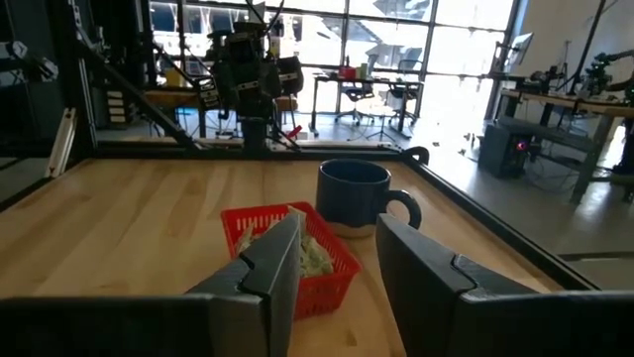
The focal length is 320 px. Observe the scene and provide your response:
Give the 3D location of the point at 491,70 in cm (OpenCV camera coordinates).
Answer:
(205.0, -122.7, 372.5)

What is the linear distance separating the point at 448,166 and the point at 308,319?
3560mm

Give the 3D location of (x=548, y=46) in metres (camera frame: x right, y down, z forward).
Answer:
(2.609, -1.459, 3.579)

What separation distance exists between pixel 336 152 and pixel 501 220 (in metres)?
0.401

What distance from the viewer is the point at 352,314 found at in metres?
0.320

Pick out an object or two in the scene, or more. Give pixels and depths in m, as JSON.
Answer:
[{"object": "dark blue mug", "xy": [353, 193], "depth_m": 0.427}]

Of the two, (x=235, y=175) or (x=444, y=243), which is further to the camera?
(x=235, y=175)

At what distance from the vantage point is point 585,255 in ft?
6.577

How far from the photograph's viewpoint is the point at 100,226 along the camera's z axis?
437 millimetres

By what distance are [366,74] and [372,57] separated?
39.9cm

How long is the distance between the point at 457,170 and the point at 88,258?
352.2cm

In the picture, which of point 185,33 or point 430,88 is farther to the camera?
point 430,88

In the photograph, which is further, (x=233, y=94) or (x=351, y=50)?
(x=351, y=50)

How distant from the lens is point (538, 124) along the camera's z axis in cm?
323.0

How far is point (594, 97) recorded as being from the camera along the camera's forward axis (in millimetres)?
2777

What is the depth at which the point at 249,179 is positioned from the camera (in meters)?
0.632

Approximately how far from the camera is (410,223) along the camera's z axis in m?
0.415

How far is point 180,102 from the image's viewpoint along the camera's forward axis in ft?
5.269
